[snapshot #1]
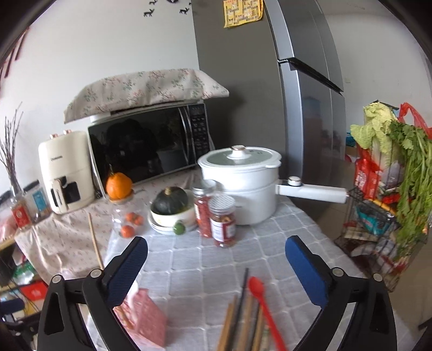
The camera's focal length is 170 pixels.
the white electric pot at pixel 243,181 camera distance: 385 mm
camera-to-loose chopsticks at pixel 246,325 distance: 204 mm
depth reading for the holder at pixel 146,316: 163 mm
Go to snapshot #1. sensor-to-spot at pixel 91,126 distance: 383 mm
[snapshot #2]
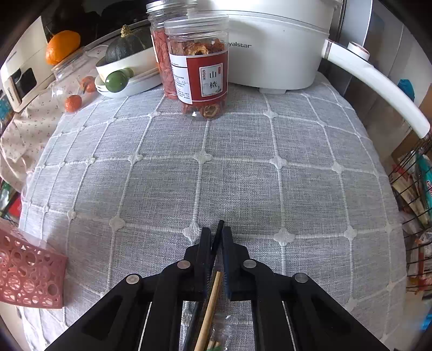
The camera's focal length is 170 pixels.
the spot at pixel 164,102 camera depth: 198 mm
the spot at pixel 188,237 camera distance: 123 mm
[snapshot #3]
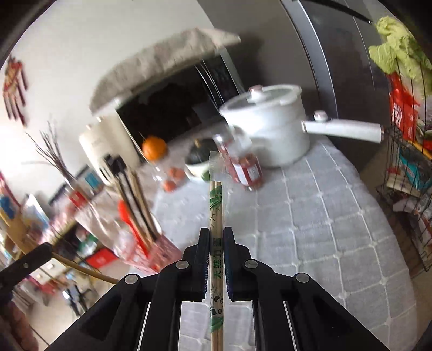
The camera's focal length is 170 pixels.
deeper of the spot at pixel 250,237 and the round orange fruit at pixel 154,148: The round orange fruit at pixel 154,148
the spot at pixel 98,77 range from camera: 575 mm
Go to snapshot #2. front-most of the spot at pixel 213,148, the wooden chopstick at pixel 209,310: The wooden chopstick at pixel 209,310
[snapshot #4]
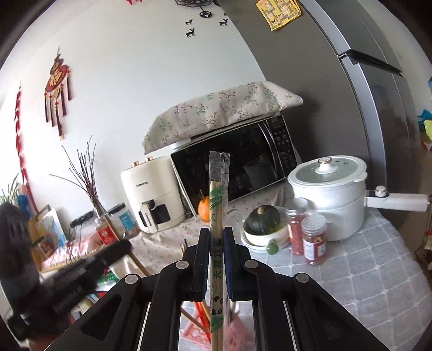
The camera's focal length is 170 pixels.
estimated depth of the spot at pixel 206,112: 505 mm
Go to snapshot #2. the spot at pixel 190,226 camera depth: 127 mm
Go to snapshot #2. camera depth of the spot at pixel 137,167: 152 mm
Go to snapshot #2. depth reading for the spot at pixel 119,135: 174 mm
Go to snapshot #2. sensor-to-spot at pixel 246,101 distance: 190 mm
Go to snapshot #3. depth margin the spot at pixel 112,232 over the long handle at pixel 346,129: 460 mm
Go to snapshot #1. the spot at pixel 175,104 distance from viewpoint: 527 mm
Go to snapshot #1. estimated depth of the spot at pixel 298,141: 523 mm
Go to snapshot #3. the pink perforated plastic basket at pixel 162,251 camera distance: 265 mm
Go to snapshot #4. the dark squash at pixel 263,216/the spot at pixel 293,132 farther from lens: The spot at pixel 293,132
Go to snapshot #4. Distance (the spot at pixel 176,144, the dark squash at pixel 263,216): 359 mm
